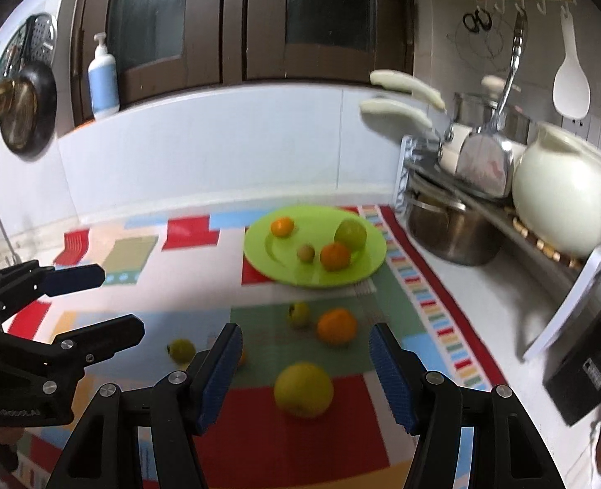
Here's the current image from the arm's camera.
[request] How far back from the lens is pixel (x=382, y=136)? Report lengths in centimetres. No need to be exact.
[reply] 46cm
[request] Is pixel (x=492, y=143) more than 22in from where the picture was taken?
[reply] nope
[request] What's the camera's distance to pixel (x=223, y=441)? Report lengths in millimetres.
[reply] 165mm
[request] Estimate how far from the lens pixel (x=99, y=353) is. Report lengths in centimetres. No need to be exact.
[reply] 9cm
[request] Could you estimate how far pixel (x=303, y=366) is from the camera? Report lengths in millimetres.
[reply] 193mm
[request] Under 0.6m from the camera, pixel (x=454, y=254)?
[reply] yep
